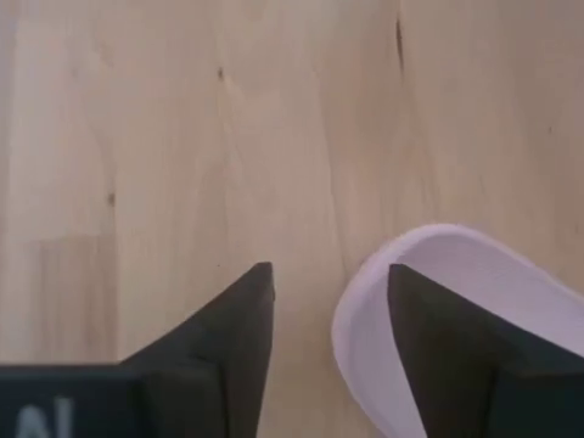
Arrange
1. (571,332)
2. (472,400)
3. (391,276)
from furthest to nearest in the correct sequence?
(571,332) → (391,276) → (472,400)

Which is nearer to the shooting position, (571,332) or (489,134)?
(571,332)

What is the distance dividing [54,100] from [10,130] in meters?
0.02

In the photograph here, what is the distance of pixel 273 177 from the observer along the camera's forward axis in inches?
6.64

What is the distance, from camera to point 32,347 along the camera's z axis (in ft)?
0.50

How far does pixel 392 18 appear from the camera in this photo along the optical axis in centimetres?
18.7

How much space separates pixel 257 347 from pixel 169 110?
13.1cm

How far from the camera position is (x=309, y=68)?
0.594 ft

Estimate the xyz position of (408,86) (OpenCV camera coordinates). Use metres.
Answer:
(0.052, -0.060, 0.178)

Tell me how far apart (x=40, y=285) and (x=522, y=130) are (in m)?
0.21

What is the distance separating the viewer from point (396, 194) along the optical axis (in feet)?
0.55

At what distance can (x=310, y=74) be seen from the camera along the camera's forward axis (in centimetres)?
18.0

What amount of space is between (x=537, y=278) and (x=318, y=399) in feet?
0.32

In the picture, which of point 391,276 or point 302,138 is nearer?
point 391,276

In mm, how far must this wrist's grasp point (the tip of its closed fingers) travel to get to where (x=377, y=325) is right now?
48

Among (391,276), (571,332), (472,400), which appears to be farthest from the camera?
(571,332)

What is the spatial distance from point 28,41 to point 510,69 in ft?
0.73

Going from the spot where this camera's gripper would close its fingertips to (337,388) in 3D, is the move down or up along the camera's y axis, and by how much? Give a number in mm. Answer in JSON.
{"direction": "down", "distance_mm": 46}

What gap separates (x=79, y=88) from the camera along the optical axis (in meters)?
0.18

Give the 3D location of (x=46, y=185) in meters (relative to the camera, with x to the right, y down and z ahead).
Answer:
(-0.104, -0.014, 0.169)

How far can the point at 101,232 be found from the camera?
16.4 centimetres

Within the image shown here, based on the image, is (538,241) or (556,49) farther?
(556,49)

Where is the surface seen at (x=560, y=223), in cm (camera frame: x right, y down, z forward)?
(11.1, 0.2, 16.3)

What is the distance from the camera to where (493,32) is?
0.606 ft

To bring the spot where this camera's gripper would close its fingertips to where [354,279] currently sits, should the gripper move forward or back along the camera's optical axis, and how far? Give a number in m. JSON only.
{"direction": "forward", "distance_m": 0.047}

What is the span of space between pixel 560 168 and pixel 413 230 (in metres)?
0.07

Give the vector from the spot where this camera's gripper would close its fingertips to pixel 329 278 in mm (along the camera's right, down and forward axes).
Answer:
(3, 5, 49)
